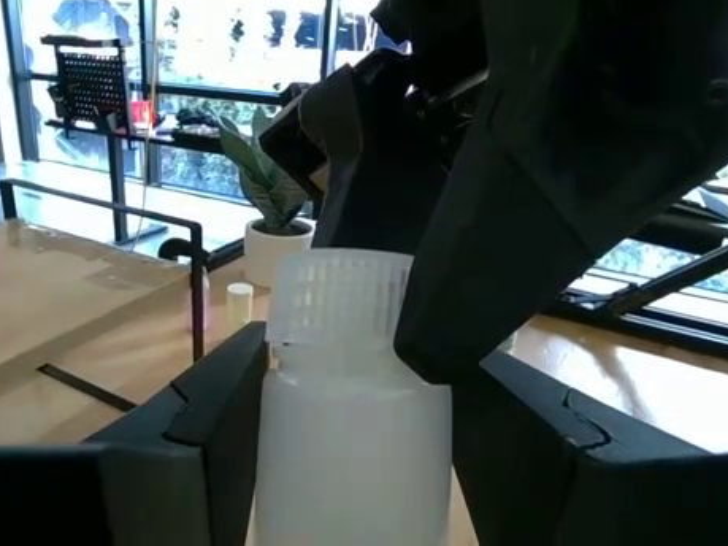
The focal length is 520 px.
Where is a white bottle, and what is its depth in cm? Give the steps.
Pixel: (356, 427)
Edge pixels: (264, 397), (449, 397)
Span in the image = 449 - 264 = 185 px
Actual span ≈ 3.0 cm
Depth = focal length * actual span / span in the image = 520 * 3.0 / 185 = 8.4 cm
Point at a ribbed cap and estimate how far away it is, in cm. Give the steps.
Pixel: (341, 284)
Edge pixels: (272, 297), (402, 297)
Span in the image = 402 - 272 = 130 px
Actual span ≈ 2.3 cm
Depth = focal length * actual span / span in the image = 520 * 2.3 / 130 = 9.2 cm
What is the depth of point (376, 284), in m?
0.087
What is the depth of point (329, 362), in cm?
8.4
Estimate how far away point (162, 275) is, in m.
0.343
